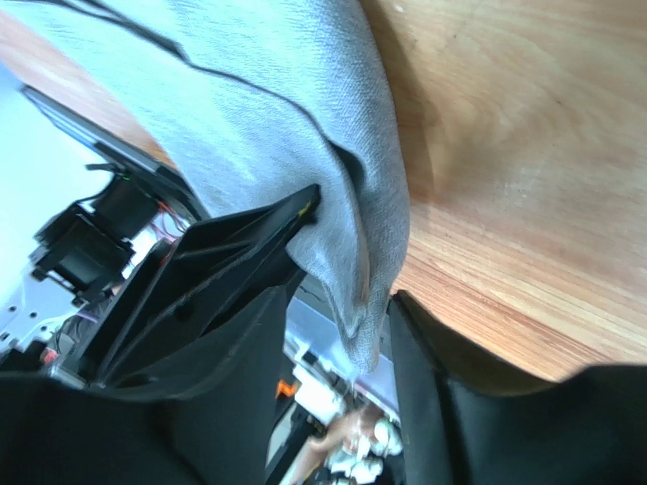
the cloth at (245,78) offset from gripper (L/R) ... Left by 3.5 cm
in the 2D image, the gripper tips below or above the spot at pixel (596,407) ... Above
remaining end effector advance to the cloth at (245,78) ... 7.1 cm
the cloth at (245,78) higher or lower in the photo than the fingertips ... Higher
